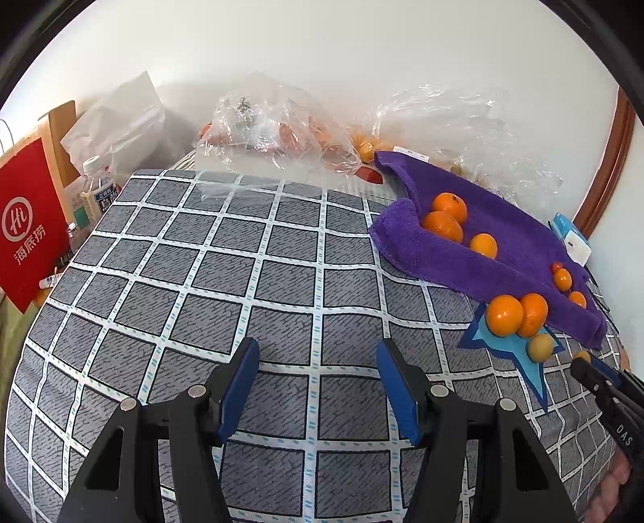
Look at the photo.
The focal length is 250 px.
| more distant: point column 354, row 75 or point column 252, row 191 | point column 354, row 75 |
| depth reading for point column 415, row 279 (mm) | 185 |
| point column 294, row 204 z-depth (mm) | 213 |
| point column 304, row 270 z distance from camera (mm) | 168 |
